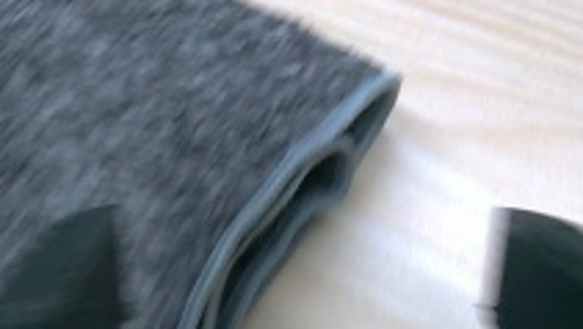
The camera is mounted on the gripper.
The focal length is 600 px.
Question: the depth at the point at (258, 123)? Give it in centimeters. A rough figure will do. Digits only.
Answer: 15

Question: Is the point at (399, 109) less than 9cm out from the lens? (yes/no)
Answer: No

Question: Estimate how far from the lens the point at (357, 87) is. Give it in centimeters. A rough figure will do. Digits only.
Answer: 16

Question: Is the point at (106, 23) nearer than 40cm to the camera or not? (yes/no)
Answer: Yes

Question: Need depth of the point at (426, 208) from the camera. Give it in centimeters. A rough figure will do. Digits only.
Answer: 17

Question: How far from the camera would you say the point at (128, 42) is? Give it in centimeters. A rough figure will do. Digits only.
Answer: 17

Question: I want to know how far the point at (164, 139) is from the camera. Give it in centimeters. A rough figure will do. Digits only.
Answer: 15

